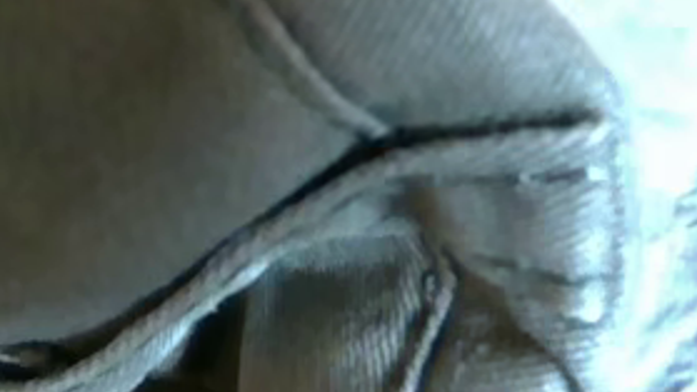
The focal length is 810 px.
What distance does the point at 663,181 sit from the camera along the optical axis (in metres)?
0.407

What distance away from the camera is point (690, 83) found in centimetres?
40.4

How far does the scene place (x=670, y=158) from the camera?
406 mm

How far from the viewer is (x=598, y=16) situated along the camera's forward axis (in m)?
0.365

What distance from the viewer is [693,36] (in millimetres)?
398

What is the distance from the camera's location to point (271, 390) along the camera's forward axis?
84 millimetres
